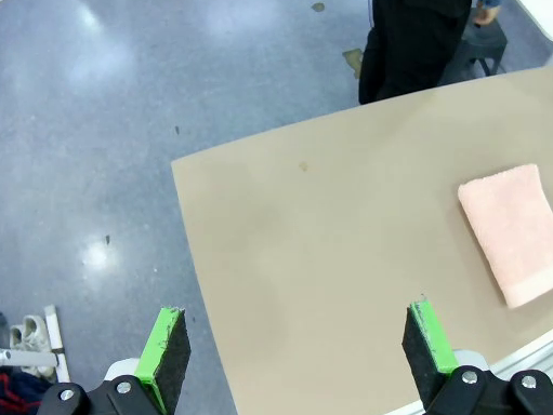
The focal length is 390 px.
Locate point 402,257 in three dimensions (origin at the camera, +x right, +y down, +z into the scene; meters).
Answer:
(0.234, 0.095, 0.705)

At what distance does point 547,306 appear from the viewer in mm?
648

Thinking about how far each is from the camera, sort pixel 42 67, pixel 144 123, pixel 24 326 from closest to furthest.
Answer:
1. pixel 24 326
2. pixel 144 123
3. pixel 42 67

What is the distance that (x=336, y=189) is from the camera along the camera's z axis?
2.491 ft

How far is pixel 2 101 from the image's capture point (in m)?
2.041

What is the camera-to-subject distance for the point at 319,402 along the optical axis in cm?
62.3

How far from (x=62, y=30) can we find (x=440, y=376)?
289.5cm

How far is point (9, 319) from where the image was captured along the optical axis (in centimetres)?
156.2

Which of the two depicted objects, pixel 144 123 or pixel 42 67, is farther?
pixel 42 67

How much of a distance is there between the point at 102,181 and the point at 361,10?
68.61 inches

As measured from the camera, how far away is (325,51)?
1996 mm

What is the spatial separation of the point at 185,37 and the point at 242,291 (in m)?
1.852

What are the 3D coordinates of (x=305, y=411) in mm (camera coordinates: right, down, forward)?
(47, 354, 619)

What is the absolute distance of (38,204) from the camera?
176.1cm

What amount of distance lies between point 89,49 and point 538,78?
2.352m

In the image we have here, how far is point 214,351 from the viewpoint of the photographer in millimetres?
1493

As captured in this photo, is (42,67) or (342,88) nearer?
(342,88)

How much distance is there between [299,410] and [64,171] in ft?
5.683

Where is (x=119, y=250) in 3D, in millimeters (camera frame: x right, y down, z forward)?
(-703, 190, 1658)

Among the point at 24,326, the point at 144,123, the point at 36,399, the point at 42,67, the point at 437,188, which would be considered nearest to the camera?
the point at 437,188

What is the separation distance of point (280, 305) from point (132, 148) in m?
1.432

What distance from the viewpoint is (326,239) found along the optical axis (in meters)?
0.726

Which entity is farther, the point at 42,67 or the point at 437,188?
the point at 42,67
